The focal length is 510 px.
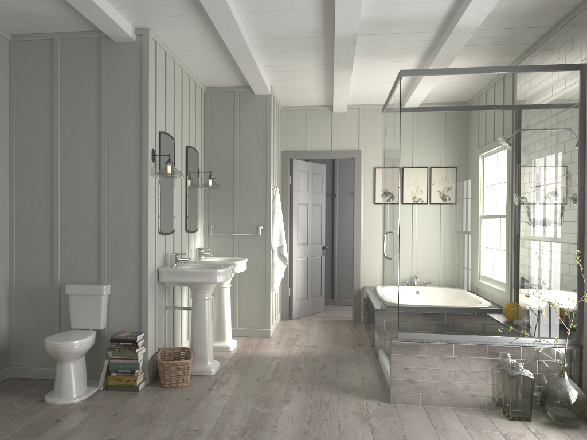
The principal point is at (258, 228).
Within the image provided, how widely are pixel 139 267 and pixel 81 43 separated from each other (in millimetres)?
1830

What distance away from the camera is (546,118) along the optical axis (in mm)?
3448

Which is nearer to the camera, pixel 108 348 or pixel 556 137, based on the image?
pixel 556 137

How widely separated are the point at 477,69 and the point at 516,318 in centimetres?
174

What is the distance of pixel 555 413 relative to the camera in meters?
3.15

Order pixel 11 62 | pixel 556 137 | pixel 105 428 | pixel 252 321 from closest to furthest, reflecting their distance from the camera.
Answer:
pixel 105 428
pixel 556 137
pixel 11 62
pixel 252 321

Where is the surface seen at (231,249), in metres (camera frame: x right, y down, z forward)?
(-0.30, 0.24, 5.66)

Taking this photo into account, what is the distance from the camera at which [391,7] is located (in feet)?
11.5

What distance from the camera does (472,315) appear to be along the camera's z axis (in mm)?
3533

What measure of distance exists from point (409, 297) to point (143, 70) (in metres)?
2.63

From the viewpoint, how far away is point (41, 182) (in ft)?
13.4

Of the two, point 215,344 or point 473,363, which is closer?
point 473,363

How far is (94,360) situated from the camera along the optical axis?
13.2 ft

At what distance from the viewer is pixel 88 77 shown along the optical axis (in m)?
4.01

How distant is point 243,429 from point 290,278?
11.9 feet

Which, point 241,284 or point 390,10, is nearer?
point 390,10

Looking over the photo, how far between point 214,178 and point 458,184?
2652 mm

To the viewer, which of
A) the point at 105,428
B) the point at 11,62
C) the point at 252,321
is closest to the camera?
the point at 105,428

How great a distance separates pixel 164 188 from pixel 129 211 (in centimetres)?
43

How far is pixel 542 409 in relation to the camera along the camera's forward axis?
10.6 feet

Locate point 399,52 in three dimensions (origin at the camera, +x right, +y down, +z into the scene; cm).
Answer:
(124, -155, 446)

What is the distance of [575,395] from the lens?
313 cm

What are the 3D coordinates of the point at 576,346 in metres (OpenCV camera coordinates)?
(2.14, 0.80, 3.40)
